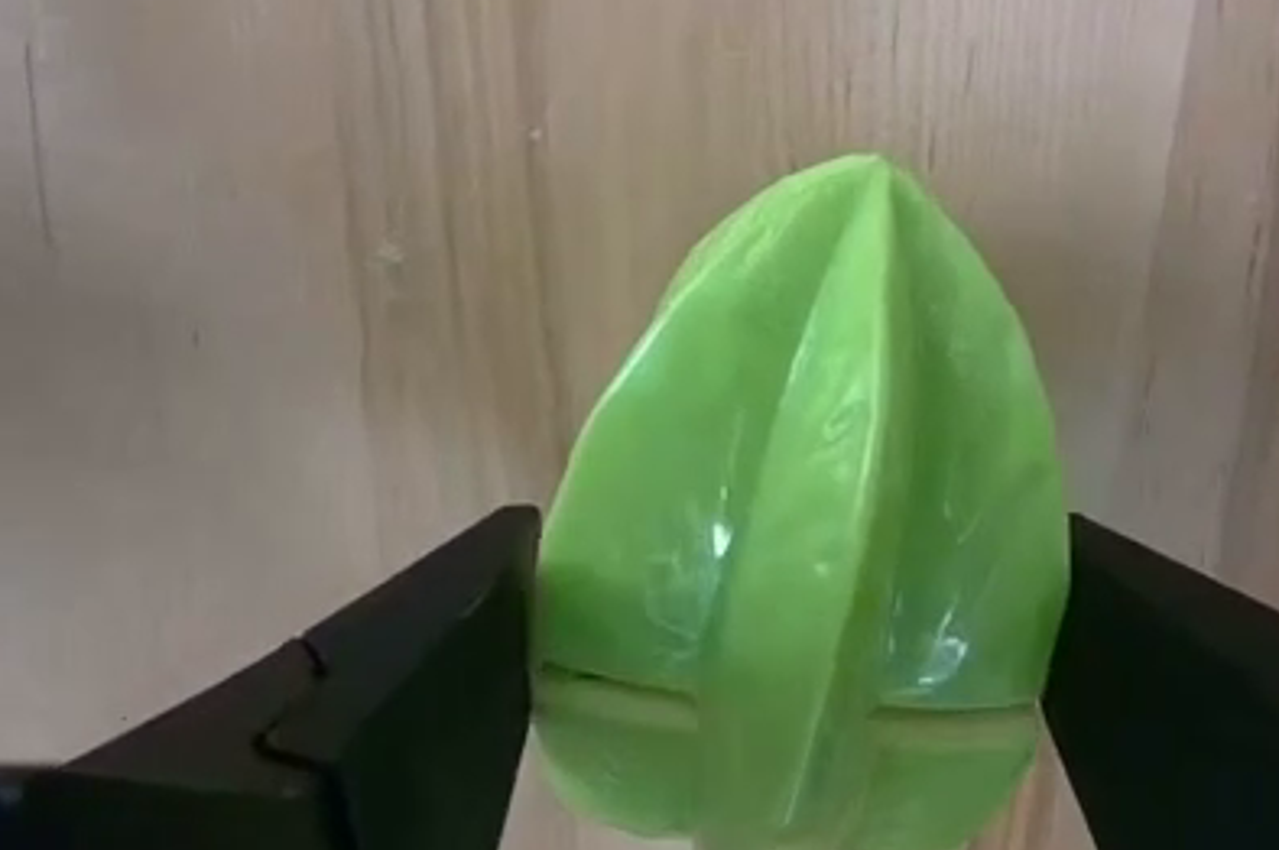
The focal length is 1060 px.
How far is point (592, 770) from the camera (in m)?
0.092
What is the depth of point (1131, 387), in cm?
12.5
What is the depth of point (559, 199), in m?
0.114
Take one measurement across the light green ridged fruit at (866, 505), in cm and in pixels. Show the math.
True span ≈ 5.7 cm
Edge pixels: (594, 816), (1022, 328)
Span in the image = √((1022 − 594)² + (816 − 328)²) = 649 px
